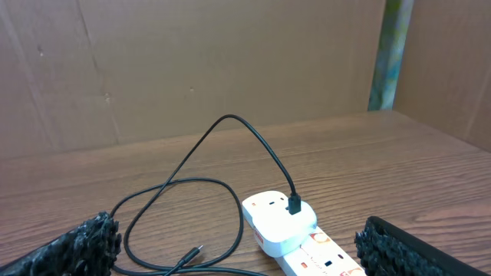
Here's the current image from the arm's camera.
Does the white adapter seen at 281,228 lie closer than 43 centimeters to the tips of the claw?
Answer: Yes.
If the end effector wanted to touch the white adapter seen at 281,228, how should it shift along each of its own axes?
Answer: Right by 4.0 centimeters; down by 12.8 centimeters; forward by 12.9 centimeters.
